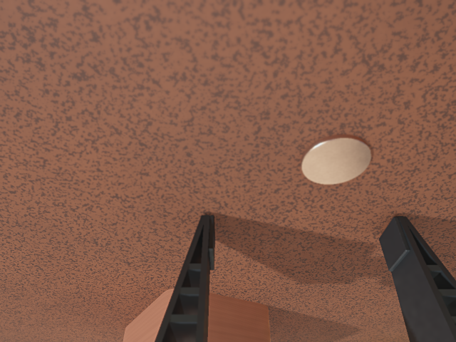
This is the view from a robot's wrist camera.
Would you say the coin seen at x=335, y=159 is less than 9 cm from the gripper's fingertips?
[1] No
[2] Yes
[2]
